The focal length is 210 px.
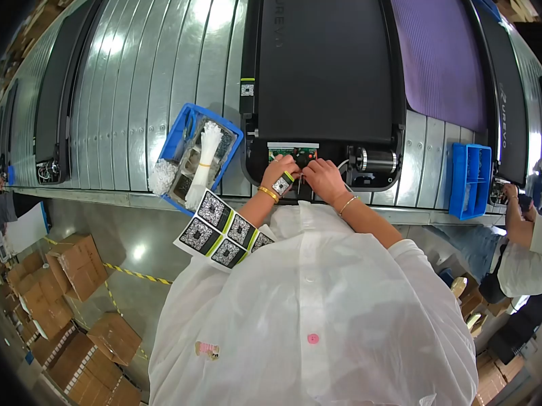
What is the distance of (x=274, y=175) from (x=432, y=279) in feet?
1.299

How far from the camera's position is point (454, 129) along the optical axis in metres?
0.544

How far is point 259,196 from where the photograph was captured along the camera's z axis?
0.499m

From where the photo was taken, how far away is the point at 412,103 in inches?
19.62

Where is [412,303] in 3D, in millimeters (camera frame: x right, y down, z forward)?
(159, 115, 176)

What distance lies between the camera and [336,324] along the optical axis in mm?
187

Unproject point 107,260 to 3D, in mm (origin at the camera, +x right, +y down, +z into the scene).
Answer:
(-1853, 631, 1738)

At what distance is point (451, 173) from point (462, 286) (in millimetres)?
1696

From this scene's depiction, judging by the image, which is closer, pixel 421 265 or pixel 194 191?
pixel 421 265

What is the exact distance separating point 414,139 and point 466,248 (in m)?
0.650

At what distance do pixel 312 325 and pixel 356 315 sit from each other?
5.0cm

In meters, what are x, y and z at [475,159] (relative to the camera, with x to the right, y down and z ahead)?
(0.805, -0.178, 0.508)

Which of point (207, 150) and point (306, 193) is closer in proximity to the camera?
point (207, 150)

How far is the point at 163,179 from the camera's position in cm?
55.4

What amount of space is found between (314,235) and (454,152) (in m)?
0.724

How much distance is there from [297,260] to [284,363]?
6.37 inches

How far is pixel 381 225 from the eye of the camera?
0.389 m

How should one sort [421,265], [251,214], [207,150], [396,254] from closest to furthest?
[421,265]
[396,254]
[251,214]
[207,150]

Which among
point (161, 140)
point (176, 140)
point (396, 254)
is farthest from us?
point (161, 140)

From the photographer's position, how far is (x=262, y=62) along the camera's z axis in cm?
48.0

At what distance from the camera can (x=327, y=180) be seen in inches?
18.90

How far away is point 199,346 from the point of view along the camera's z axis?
168 millimetres

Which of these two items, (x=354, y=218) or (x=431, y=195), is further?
(x=431, y=195)
